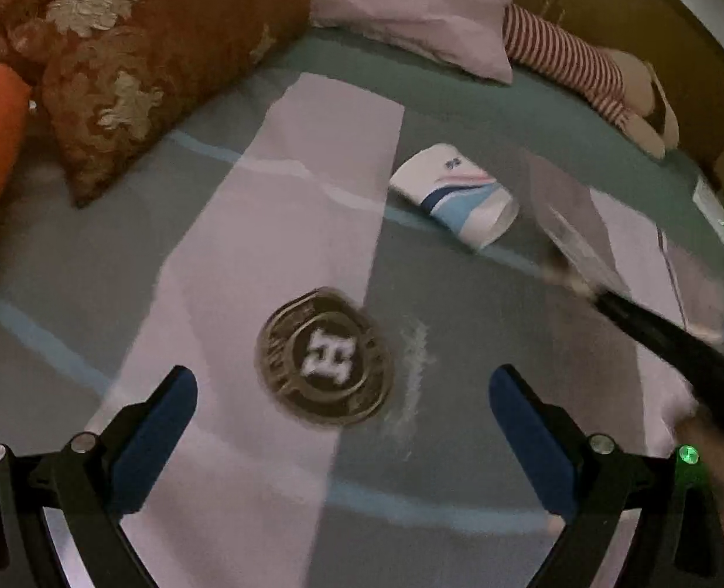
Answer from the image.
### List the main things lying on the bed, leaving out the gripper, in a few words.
paper cup, round H emblem, pillows, striped doll legs

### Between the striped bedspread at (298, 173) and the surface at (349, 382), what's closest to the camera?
the surface at (349, 382)

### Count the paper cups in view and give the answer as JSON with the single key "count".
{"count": 1}

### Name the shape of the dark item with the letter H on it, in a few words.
round, like a disc

